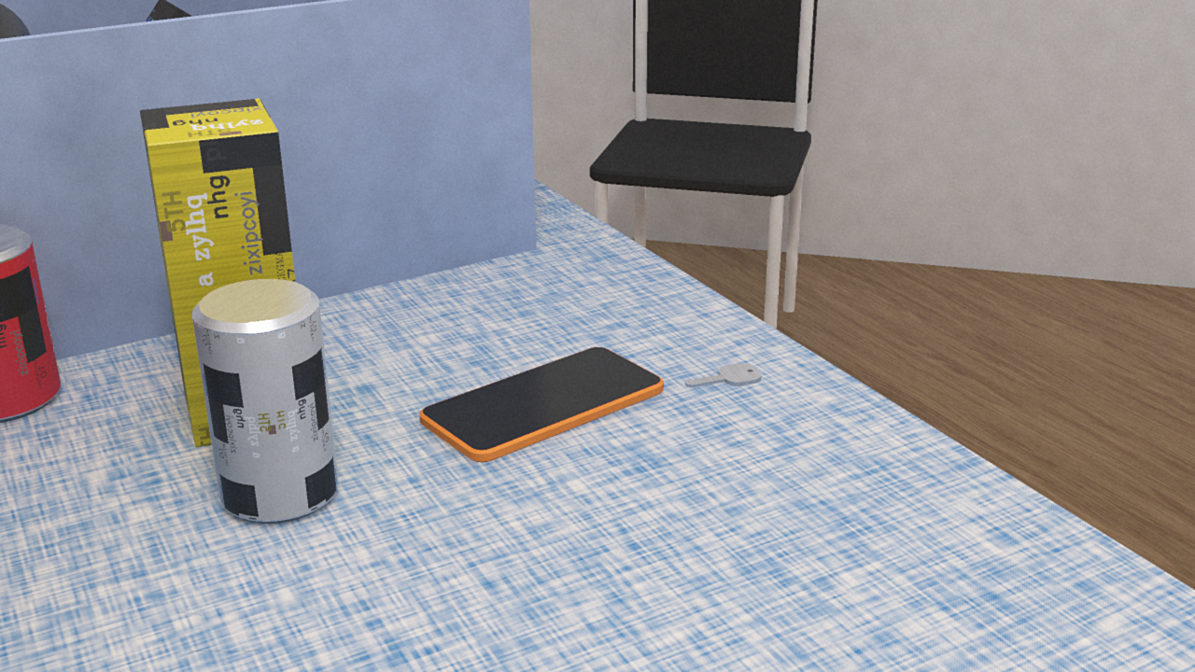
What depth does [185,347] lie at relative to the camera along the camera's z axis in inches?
30.49

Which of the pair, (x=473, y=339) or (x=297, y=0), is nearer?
(x=473, y=339)

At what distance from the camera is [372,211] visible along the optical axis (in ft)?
3.287

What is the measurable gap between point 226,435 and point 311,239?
1.004 ft

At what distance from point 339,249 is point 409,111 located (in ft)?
0.383

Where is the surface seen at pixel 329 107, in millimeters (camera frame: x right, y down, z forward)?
(-194, -165, 953)

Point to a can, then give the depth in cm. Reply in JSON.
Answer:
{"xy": [267, 399], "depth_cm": 69.1}

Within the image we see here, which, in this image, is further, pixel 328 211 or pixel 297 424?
pixel 328 211

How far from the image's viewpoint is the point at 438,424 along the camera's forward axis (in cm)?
81.1

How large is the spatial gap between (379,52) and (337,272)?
16.8cm

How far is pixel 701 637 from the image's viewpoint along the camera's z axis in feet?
2.088

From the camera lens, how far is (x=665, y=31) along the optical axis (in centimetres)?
305.6

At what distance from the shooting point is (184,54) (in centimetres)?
88.4

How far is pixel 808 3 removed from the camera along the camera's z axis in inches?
115.55

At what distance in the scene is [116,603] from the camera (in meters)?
0.663

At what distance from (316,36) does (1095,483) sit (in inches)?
80.12

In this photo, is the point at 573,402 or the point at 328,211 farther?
the point at 328,211

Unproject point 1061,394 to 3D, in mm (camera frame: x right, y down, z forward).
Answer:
(1005, 127, 2862)
